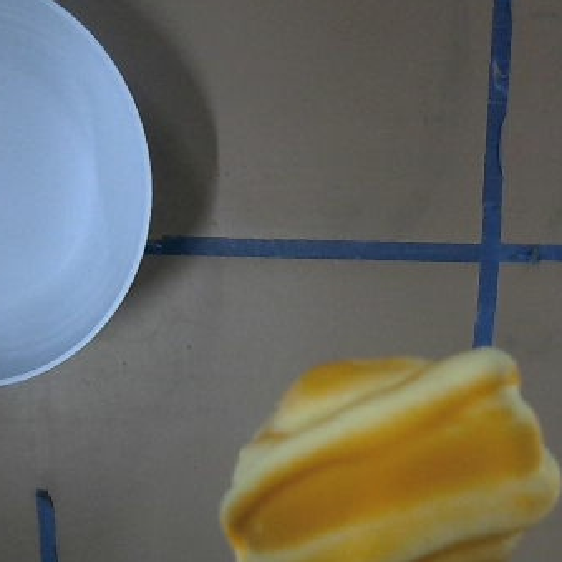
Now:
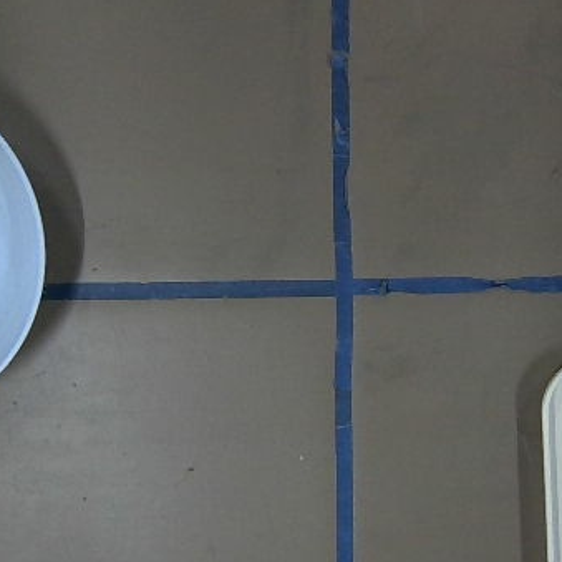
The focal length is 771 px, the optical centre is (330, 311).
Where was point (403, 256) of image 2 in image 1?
[559, 220]
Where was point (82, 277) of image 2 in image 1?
[201, 231]
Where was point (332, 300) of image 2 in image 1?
[475, 267]
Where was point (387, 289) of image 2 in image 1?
[537, 256]
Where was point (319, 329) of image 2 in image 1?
[458, 297]
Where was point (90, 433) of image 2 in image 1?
[204, 400]
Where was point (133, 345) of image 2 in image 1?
[254, 308]
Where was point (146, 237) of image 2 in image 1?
[273, 190]
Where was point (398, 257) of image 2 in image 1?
[553, 221]
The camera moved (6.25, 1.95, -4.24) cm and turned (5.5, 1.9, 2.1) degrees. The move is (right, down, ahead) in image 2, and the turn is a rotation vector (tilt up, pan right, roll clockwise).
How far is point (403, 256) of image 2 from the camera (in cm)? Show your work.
Same point in image 1: (559, 220)
Lens distortion: small
Corrected for the turn = (559, 220) rotated by (-5.5, -1.9, -2.1) degrees = (528, 287)
Shift in x = 528 − 403 = 125 px
Pixels from centre = 528 − 330 = 198 px
Depth = (focal length × move right − pixels from centre × move ahead) ÷ shift = (771 × 6.25 − 198 × (-4.24)) ÷ 125 = (4818.75 − (-839.52)) ÷ 125 = 5658.27 ÷ 125 = 45.3 cm
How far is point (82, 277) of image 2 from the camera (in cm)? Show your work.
Same point in image 1: (201, 231)
Lens distortion: small
Corrected for the turn = (201, 231) rotated by (-5.5, -1.9, -2.1) degrees = (174, 310)
Shift in x = 174 − 82 = 92 px
Pixels from centre = 174 − 330 = -156 px
Depth = (focal length × move right − pixels from centre × move ahead) ÷ shift = (771 × 6.25 − (-156) × (-4.24)) ÷ 92 = (4818.75 − 661.44) ÷ 92 = 4157.31 ÷ 92 = 45.2 cm
